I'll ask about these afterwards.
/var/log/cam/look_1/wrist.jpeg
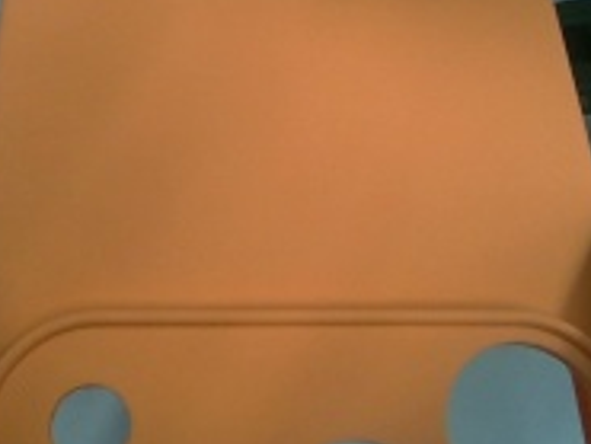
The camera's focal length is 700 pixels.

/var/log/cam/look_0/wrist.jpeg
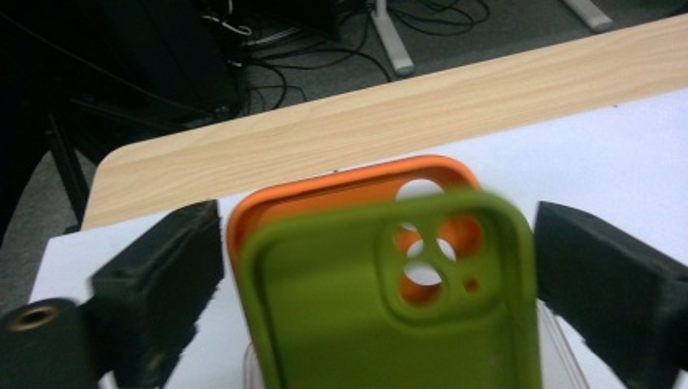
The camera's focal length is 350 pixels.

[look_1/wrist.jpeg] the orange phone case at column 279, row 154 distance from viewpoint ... 80 mm
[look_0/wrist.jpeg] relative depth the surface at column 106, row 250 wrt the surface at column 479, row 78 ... -71 mm
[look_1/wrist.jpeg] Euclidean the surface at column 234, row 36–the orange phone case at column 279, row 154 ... 16 mm
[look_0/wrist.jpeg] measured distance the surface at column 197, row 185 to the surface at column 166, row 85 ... 1001 mm
